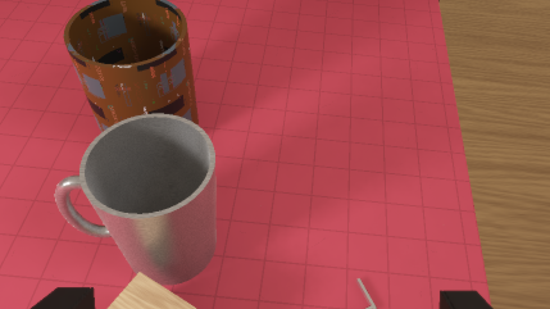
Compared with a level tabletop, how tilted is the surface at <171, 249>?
86°
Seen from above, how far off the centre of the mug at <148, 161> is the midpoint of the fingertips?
18.3 cm
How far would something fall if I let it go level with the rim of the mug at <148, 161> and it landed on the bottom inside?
11.6 cm
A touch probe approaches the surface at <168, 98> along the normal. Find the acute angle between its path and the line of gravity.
89°
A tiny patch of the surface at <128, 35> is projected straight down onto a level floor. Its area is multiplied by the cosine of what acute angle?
89°
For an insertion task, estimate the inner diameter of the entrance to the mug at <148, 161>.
8.3 cm
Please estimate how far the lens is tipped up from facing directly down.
38°
